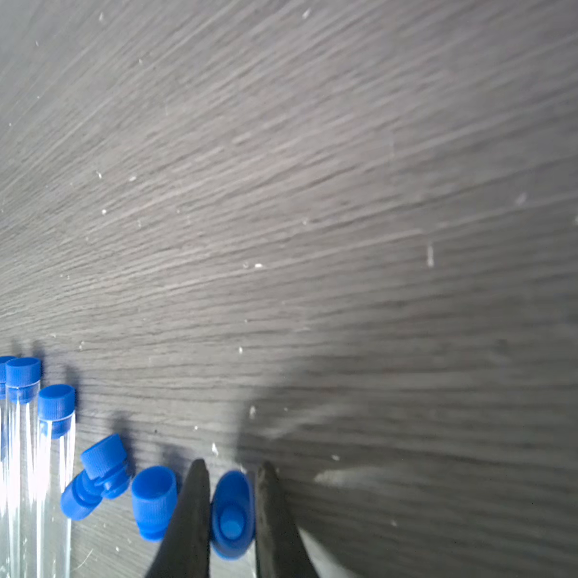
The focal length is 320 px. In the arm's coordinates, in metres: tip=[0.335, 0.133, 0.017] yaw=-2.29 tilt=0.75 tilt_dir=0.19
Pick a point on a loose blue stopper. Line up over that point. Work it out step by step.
Loose blue stopper: pixel (233, 515)
Spot straight below the gripper: (246, 476)
Offset right in the image ≈ 0.006 m (measured parallel to the ground, though from here the point appears left of the landing spot)
Offset up in the image ≈ 0.000 m
Image right, in the arm's axes = (cos(yaw), sin(yaw)) = (cos(-2.29), sin(-2.29)) = (-0.659, -0.752)
Image up, in the arm's axes = (-sin(yaw), cos(yaw)) = (0.752, -0.659)
Move = offset right · image right + offset up · image up = 0.006 · (-0.659, -0.752) + 0.000 · (0.752, -0.659) = (-0.004, -0.005) m
Target = tip + move = (0.335, 0.133) + (-0.004, -0.005) = (0.331, 0.128) m
Distance to move = √((-0.004)² + (-0.005)²) = 0.006 m
Lined up before the move (within 0.02 m)? 0.006 < 0.02, so yes
